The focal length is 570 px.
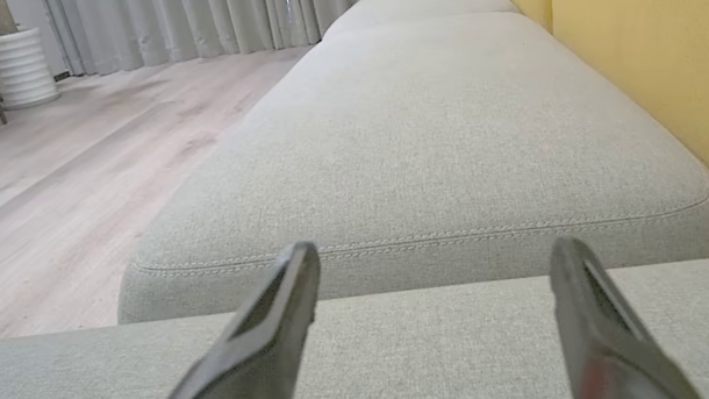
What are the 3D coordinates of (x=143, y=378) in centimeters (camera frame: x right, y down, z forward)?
(-10.4, 8.9, 29.5)

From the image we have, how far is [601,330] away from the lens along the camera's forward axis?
0.258ft

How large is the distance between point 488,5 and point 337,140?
42.49 inches

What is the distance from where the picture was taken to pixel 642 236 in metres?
0.427

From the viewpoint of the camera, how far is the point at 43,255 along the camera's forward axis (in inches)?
54.49

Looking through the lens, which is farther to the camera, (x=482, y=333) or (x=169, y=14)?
(x=169, y=14)

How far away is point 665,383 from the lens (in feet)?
0.226

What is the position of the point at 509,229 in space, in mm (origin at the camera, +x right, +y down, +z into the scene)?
(124, 24, 446)

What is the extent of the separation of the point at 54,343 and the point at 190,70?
3.189 meters

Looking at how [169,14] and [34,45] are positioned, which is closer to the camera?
[34,45]

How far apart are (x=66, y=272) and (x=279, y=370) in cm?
134.3

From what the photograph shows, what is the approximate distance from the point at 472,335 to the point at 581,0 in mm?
962

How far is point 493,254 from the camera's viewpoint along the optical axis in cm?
44.4

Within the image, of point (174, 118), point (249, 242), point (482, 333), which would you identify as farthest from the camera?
point (174, 118)

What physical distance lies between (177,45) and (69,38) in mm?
655

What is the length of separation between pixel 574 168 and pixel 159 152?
1719 mm

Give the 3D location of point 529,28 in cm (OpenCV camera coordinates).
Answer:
(34.6, -33.9, 110.9)

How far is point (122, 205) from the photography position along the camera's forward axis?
1.591 m

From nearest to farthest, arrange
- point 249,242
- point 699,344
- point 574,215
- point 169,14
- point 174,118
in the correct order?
1. point 699,344
2. point 574,215
3. point 249,242
4. point 174,118
5. point 169,14

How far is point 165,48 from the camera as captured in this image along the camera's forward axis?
12.052ft

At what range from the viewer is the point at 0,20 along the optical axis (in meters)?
3.017

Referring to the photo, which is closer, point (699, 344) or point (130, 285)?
point (699, 344)

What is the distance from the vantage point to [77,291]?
3.921 feet
